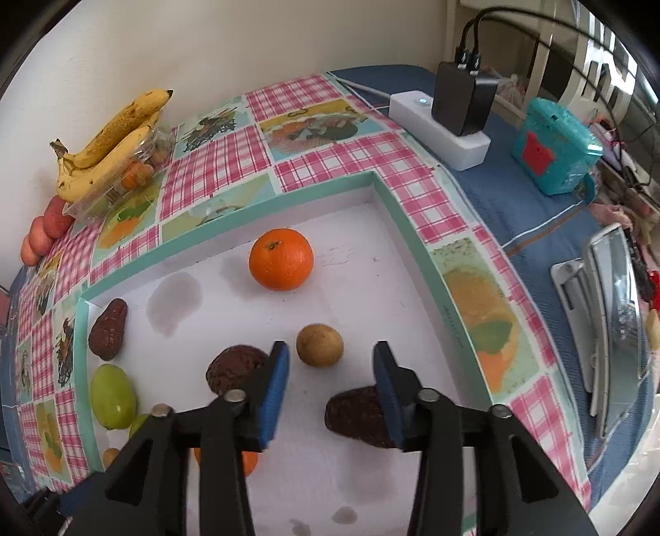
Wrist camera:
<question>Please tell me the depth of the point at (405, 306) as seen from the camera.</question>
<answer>It's roughly 14.9 centimeters from the lens.</answer>
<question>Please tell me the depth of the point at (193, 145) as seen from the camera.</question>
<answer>It's roughly 26.4 centimeters from the lens.</answer>
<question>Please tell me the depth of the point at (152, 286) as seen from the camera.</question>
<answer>It's roughly 17.6 centimeters from the lens.</answer>
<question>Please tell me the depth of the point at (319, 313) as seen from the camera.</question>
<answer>It's roughly 15.3 centimeters from the lens.</answer>
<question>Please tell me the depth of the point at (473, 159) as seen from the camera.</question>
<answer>It's roughly 18.7 centimeters from the lens.</answer>
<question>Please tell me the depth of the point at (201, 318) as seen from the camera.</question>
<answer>It's roughly 16.0 centimeters from the lens.</answer>
